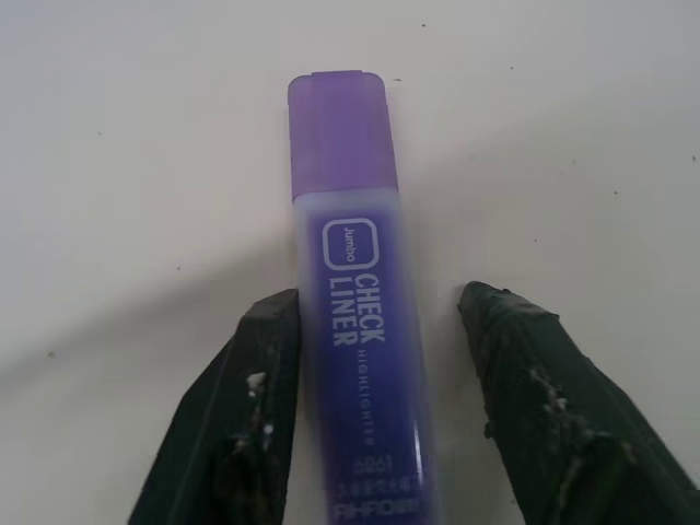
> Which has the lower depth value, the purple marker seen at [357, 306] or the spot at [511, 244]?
purple marker seen at [357, 306]
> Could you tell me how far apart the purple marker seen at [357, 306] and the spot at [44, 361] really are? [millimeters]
78
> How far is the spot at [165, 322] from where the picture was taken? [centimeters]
10.5
